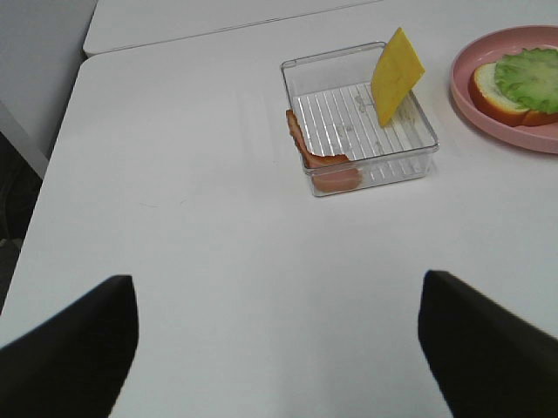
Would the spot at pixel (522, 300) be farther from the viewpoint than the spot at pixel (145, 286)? No.
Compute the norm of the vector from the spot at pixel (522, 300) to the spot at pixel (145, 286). 0.33 m.
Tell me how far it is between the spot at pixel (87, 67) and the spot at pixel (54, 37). 0.06 m.
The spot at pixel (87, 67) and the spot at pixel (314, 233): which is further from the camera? The spot at pixel (87, 67).
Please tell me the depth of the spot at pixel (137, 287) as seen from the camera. 0.41 m.
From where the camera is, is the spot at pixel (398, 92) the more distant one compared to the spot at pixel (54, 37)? No.
